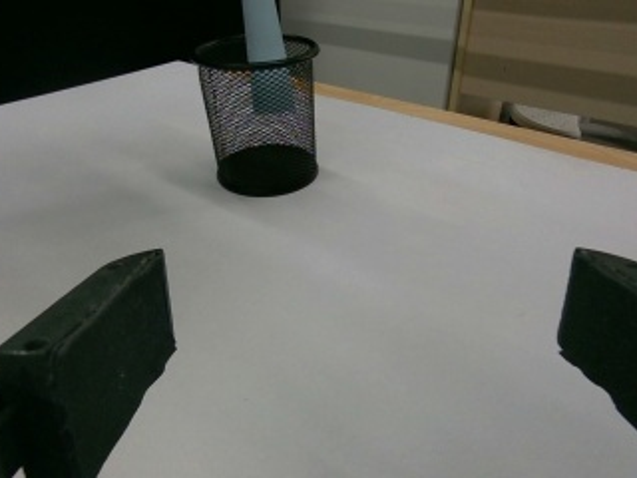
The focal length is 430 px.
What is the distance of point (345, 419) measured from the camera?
0.591 feet

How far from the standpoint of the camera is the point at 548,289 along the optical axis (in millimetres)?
239

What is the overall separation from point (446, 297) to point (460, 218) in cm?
8.5

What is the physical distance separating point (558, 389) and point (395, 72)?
150.9 centimetres

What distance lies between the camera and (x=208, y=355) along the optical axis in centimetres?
20.9

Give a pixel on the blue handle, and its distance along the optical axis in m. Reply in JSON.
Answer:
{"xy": [261, 40], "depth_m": 0.315}

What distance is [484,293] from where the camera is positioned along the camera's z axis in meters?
0.239

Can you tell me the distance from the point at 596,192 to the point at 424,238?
0.500 ft

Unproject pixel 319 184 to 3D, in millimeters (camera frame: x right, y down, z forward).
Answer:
(1, -44, 344)

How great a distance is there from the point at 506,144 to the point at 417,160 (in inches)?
3.71

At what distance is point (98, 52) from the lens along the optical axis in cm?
91.6

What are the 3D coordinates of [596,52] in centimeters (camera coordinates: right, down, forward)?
(77.1, -51.7, 117.4)

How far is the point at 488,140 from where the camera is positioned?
405 mm

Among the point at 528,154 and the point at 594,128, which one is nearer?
the point at 528,154

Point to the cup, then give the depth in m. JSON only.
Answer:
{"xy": [259, 130], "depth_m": 0.303}

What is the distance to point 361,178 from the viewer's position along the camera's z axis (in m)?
0.351

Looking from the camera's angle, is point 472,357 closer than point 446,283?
Yes

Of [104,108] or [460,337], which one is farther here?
[104,108]

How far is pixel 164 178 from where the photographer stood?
35.8 centimetres
